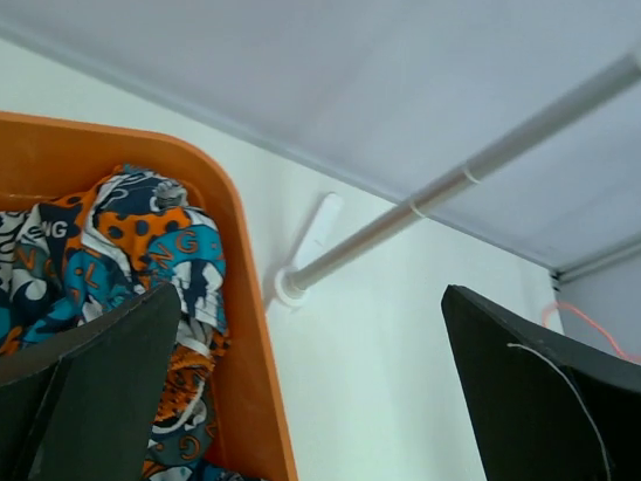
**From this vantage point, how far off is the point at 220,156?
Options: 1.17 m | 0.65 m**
0.65 m

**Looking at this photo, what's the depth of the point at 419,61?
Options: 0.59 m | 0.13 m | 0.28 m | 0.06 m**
0.59 m

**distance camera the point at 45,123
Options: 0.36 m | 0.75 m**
0.36 m

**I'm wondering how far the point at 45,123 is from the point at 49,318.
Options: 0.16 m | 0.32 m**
0.16 m

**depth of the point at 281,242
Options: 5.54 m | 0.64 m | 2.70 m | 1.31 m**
0.64 m

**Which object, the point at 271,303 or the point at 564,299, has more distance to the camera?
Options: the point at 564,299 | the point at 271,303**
the point at 564,299

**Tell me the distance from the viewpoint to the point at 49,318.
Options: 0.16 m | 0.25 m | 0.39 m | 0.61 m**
0.39 m

